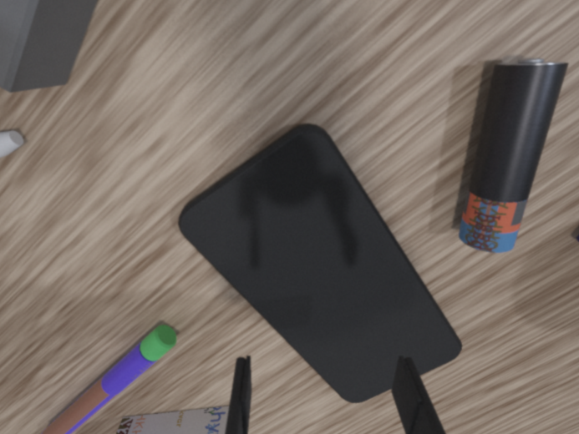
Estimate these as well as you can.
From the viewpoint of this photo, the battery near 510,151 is 11.7 cm away.
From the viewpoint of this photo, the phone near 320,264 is 14.9 cm away.
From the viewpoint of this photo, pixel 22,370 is 18.0 cm away.
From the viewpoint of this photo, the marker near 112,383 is 17.0 cm away.
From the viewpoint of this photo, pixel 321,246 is 14.4 cm away.
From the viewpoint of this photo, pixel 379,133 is 13.2 cm away.
